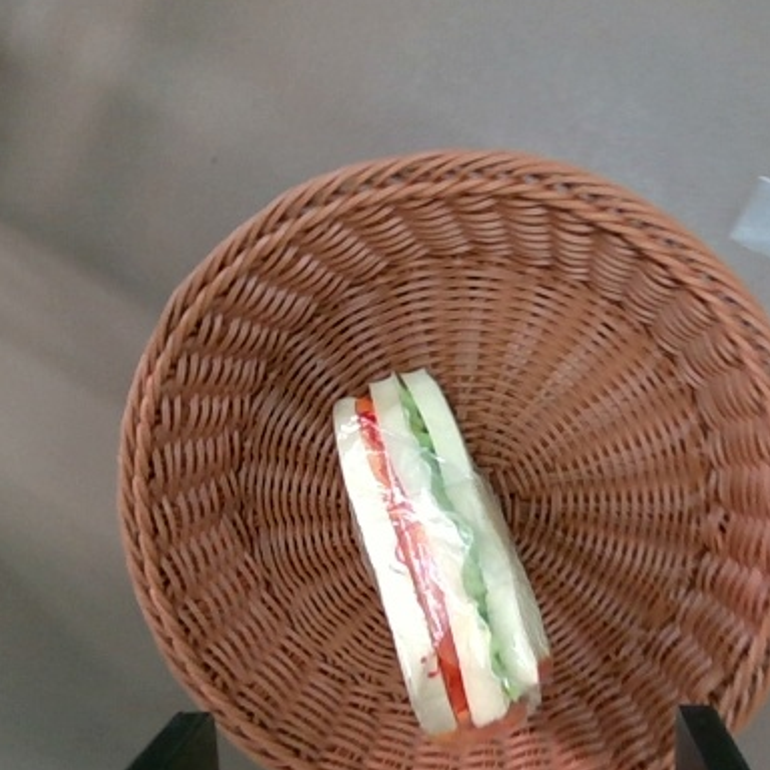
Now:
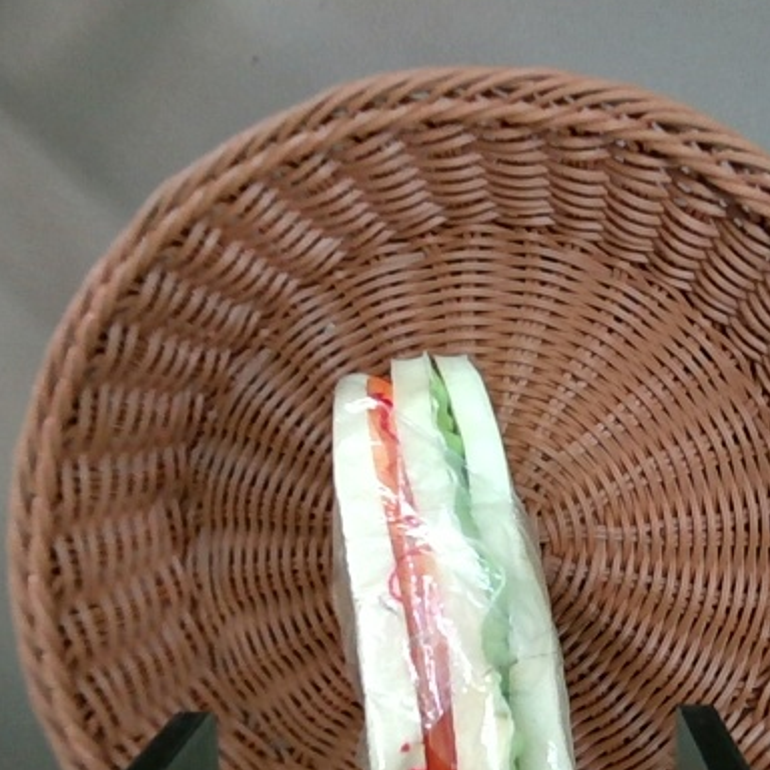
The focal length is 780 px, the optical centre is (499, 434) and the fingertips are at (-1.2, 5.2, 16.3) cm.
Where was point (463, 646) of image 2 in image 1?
[450, 587]
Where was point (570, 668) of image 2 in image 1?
[550, 580]
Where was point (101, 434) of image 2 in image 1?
[172, 479]
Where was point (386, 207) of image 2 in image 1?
[339, 267]
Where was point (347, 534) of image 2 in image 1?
[361, 523]
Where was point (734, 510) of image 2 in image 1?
[651, 441]
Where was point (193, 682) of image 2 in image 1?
[281, 640]
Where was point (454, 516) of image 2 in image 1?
[432, 496]
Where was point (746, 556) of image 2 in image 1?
[668, 473]
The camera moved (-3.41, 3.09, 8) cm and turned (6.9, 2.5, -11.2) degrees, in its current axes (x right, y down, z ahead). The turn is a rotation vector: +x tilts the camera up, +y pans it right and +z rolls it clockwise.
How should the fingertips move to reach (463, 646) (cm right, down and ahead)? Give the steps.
In image 1: (450, 587)
Lens distortion: small
With the camera's turn undone = (450, 587) rotated by (-6.9, -2.5, 11.2) degrees = (375, 671)
Disparity in x = 375 - 463 = -88 px
Pixels from centre = 375 - 499 = -124 px
Depth = (focal length · move right - pixels from centre · move ahead) / disparity = (780 · (-3.41) - (-124) · 8) / (-88) = (-2659.8 - (-992)) / (-88) = -1667.8 / (-88) = 19.0 cm
Right of the camera = (x - centre x) · depth / focal length = (463 - 499) · 19.0 / 780 = -0.9 cm
Down from the camera = (y - centre y) · depth / focal length = (646 - 434) · 19.0 / 780 = 5.2 cm
Offset = (right, down, depth) - fingertips = (-0.9, 5.2, 19.0) - (-1.2, 5.2, 16.3) = (0.3, 0.0, 2.7) cm
Between the fingers? no
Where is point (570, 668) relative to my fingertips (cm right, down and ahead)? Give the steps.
In image 1: (550, 580)
Lens distortion: small
With the camera's turn undone = (550, 580) rotated by (-6.9, -2.5, 11.2) degrees = (478, 683)
Disparity in x = 478 - 570 = -92 px
Pixels from centre = 478 - 499 = -21 px
Depth = (focal length · move right - pixels from centre · move ahead) / disparity = (780 · (-3.41) - (-21) · 8) / (-92) = (-2659.8 - (-168)) / (-92) = -2491.8 / (-92) = 27.1 cm
Right of the camera = (x - centre x) · depth / focal length = (570 - 499) · 27.1 / 780 = 2.5 cm
Down from the camera = (y - centre y) · depth / focal length = (668 - 434) · 27.1 / 780 = 8.1 cm
Offset = (right, down, depth) - fingertips = (2.5, 8.1, 27.1) - (-1.2, 5.2, 16.3) = (3.7, 2.9, 10.8) cm
Between the fingers? no
